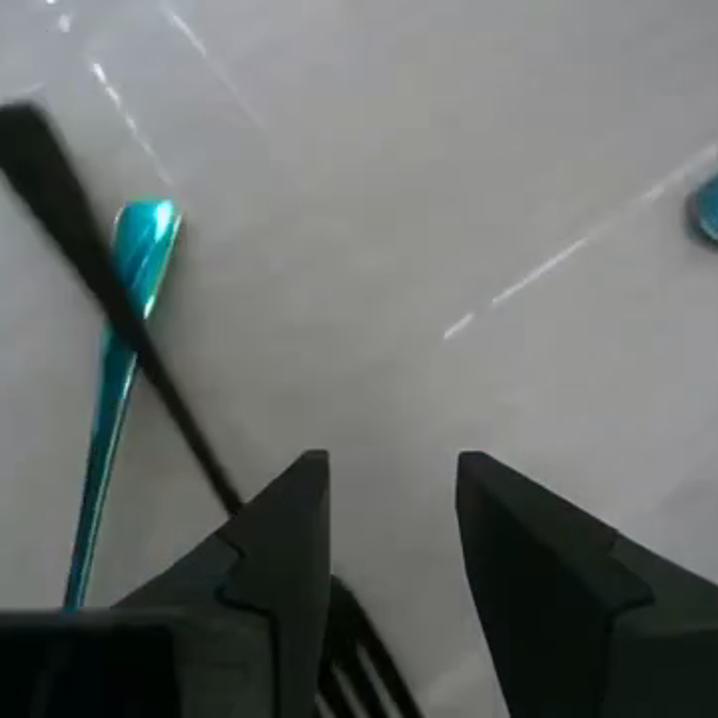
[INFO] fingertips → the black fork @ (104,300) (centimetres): 10.5
